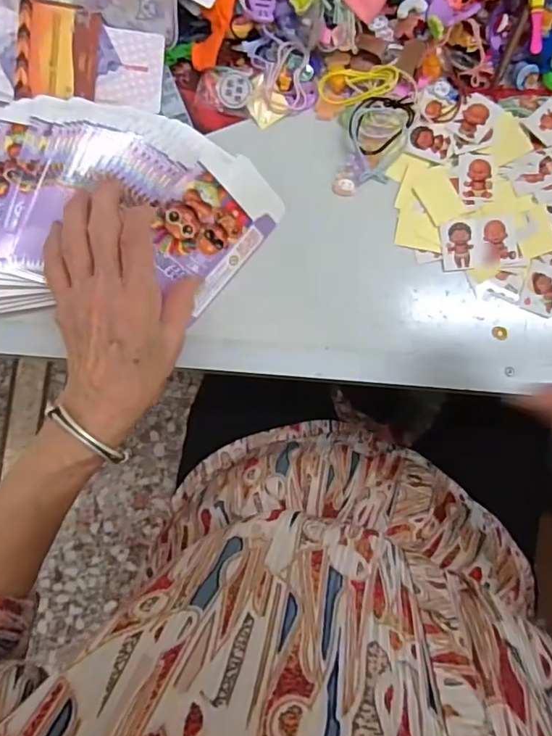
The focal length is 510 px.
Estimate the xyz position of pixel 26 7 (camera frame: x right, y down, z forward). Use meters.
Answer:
(-0.201, -0.293, 0.407)

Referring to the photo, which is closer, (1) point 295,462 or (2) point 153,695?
(2) point 153,695

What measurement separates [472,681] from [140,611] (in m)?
0.154

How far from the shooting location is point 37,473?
1.067 feet

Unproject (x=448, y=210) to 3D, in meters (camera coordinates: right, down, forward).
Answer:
(0.143, -0.131, 0.400)

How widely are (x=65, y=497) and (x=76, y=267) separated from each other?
0.142 meters

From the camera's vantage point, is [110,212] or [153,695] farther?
[110,212]

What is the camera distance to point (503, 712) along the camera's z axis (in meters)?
0.225

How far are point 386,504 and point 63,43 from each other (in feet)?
1.485

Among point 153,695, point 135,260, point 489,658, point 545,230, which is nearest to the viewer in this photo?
point 153,695

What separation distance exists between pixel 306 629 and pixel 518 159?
37.8 centimetres

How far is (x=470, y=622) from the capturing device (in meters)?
0.281

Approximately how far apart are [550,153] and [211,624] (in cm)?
41.4

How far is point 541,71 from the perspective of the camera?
0.401 m

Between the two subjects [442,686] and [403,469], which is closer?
[442,686]

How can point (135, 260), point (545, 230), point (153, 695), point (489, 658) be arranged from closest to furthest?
point (153, 695) < point (489, 658) < point (135, 260) < point (545, 230)

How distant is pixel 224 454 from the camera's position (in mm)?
520

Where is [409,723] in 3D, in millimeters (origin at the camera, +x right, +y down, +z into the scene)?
(50, 129, 197)

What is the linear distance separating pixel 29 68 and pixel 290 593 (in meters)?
0.441

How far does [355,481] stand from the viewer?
411mm

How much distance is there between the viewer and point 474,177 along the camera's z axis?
1.306 feet

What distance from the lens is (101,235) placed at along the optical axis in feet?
1.082

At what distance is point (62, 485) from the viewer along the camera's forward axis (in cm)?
32.9
